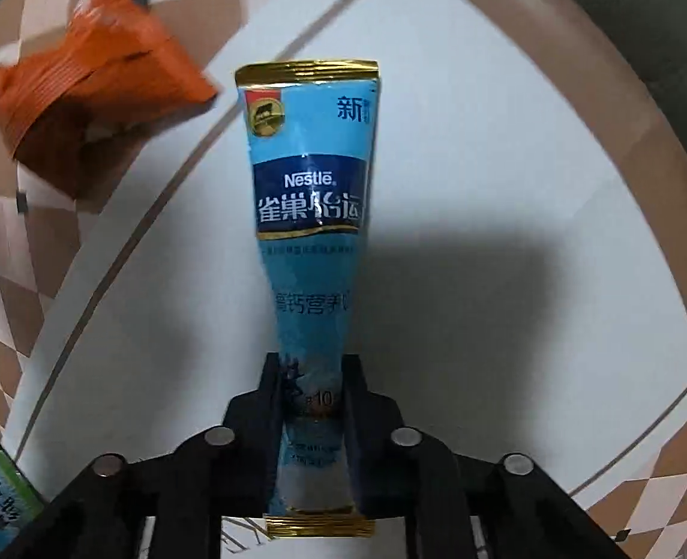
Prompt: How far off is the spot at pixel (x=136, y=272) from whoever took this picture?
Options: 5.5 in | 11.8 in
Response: 5.5 in

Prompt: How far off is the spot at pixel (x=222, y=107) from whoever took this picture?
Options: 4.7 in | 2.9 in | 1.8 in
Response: 4.7 in

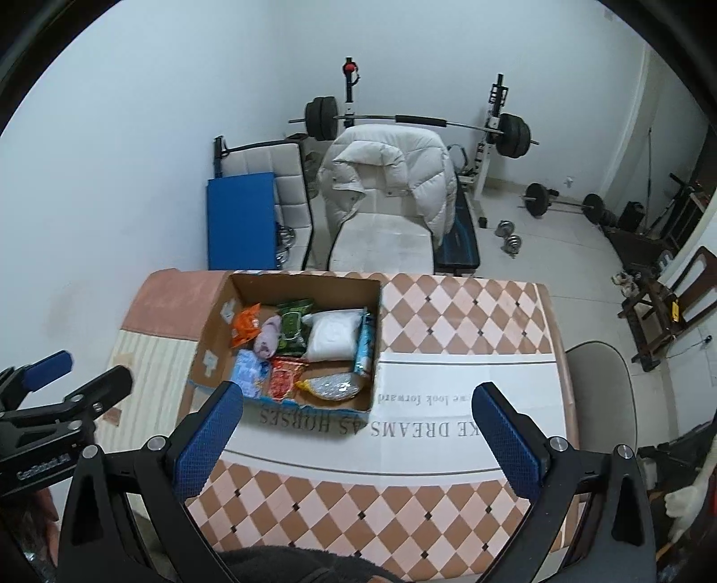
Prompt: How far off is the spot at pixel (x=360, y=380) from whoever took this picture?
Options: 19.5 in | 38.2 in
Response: 19.5 in

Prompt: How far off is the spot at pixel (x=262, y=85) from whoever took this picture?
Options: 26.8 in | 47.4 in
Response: 47.4 in

